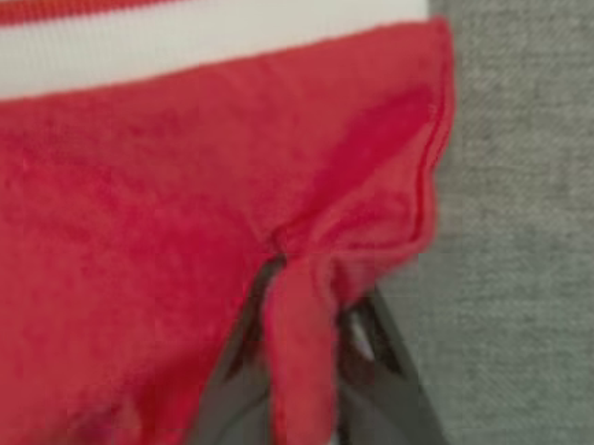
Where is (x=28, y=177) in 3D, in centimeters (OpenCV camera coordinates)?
(-4.0, -0.7, 9.9)

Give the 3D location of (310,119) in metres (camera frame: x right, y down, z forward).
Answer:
(0.002, -0.014, 0.094)

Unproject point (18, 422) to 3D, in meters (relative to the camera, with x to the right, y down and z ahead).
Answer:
(-0.041, 0.030, 0.099)

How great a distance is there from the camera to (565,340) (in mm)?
100

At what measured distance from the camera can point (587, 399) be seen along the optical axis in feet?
0.328

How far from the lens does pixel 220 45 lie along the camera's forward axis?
9.7 cm

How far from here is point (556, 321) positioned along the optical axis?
3.96 inches

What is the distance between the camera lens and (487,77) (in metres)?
0.103

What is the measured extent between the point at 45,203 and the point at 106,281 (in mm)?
15

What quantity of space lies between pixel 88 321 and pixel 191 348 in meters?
0.016

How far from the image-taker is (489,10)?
0.341ft

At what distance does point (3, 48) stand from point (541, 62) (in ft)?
0.265

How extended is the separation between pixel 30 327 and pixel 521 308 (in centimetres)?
7.3

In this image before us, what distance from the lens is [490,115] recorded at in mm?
103

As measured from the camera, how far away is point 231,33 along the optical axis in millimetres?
97

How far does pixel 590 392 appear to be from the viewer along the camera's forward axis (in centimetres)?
10.0

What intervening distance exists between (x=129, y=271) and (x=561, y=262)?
6.4 centimetres
